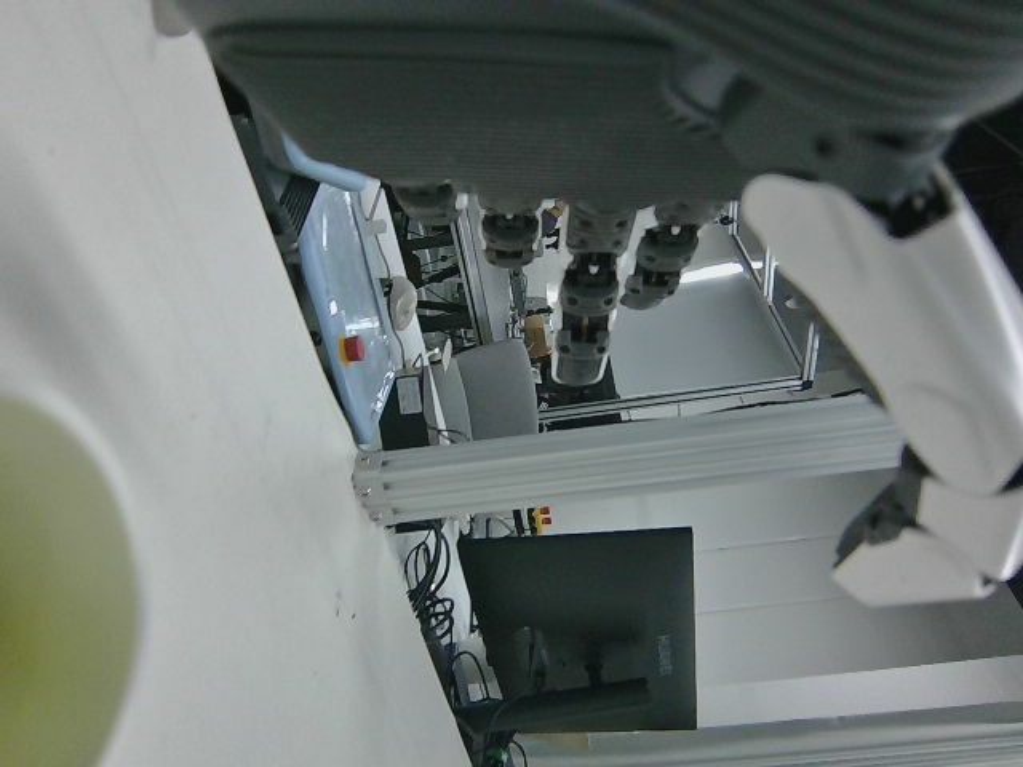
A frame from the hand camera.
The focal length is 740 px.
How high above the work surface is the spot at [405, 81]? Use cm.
Its height is 19.1 centimetres.

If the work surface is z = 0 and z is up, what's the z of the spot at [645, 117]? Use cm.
Its height is 21.9 centimetres.

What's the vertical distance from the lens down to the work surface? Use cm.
The camera is at 20.8 centimetres.

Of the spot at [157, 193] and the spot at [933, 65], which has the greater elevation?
The spot at [933, 65] is higher.

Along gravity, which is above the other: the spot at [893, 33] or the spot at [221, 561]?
It's the spot at [893, 33].

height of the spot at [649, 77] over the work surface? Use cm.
It's 21.9 centimetres up.

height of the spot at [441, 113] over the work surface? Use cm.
It's 19.4 centimetres up.

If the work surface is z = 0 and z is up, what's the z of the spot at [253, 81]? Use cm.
It's 17.2 centimetres up.

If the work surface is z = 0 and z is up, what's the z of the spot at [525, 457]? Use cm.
Its height is 15.1 centimetres.

